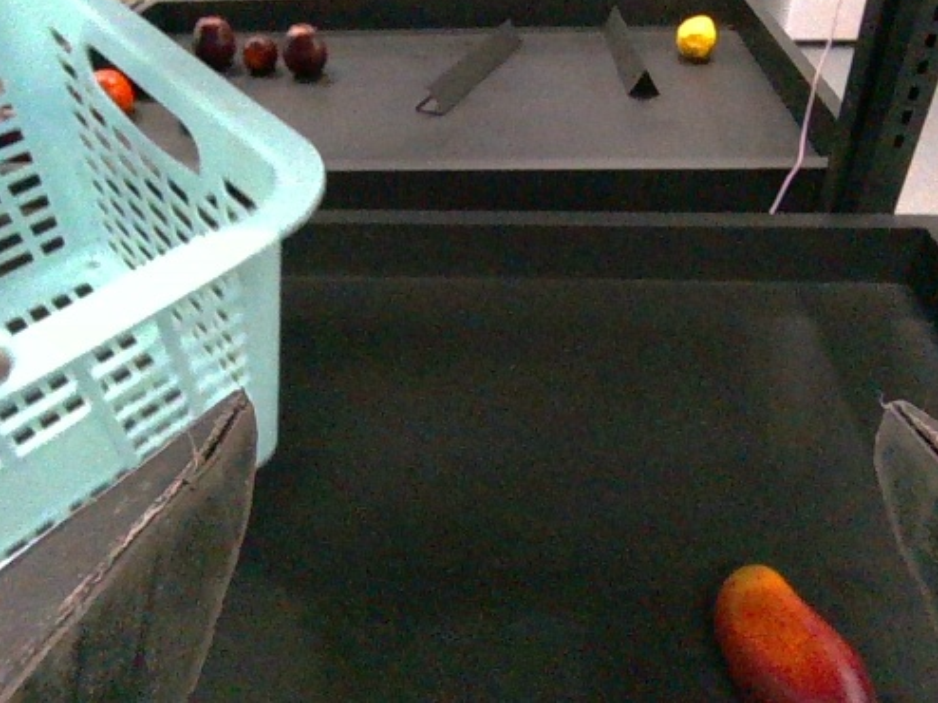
How should I move — left/right, up/down — so the gripper aims at the orange-red fruit, in centimetres? Answer in a sentence.
=> Adjust 15.8 centimeters right and 34.0 centimeters down.
How far must the end effector move forward until its tips are level with the orange-red fruit, in centimetres? Answer in a sentence.
=> I'd say 19.0 centimeters.
